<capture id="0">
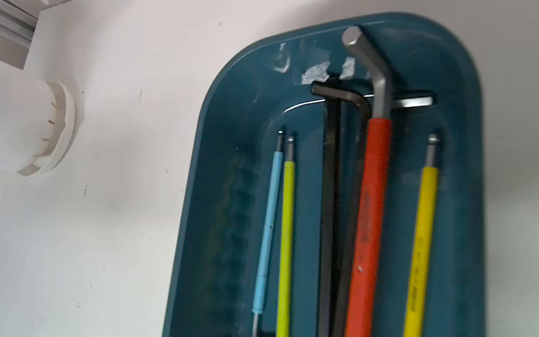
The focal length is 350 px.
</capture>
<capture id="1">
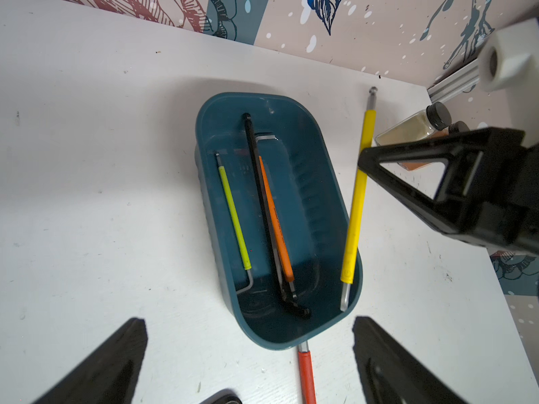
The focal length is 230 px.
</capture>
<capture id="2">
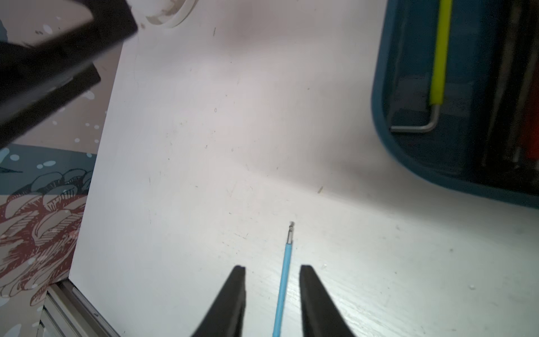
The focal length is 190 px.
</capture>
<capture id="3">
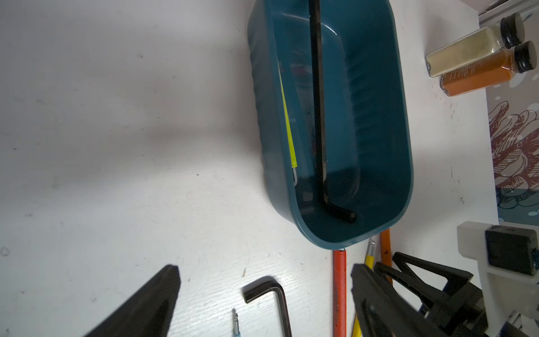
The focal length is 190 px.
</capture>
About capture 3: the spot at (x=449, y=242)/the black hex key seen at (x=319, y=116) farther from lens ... the spot at (x=449, y=242)
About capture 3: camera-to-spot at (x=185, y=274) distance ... 17 cm
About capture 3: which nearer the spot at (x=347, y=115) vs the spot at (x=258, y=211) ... the spot at (x=258, y=211)
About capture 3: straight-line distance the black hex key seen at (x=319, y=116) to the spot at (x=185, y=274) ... 20 cm
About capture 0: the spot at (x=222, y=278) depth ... 24 cm
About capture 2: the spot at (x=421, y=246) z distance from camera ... 15 cm
